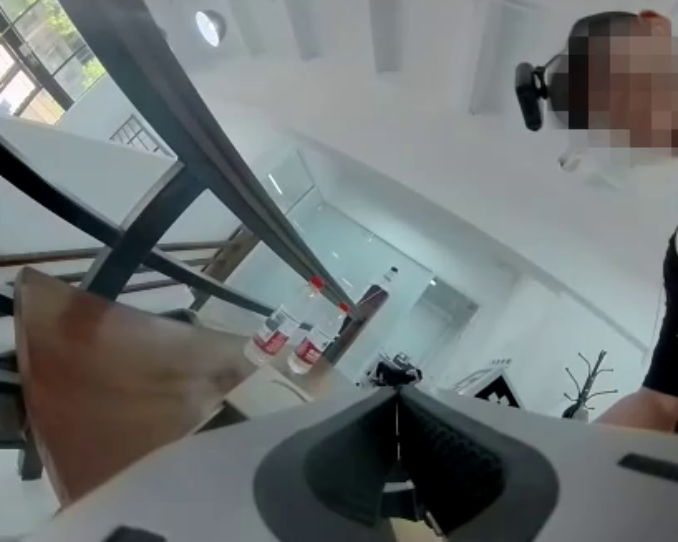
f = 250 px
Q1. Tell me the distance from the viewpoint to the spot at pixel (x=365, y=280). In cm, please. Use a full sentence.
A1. Measured from the camera, the spot at pixel (x=365, y=280) is 427.0 centimeters away.

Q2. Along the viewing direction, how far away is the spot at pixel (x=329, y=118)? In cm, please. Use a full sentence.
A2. The z-distance from the camera to the spot at pixel (x=329, y=118) is 290.7 centimeters.

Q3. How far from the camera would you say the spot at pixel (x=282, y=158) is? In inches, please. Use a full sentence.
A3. From where the picture was taken, the spot at pixel (x=282, y=158) is about 143.7 inches away.

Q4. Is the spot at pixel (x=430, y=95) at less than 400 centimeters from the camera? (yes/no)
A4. yes

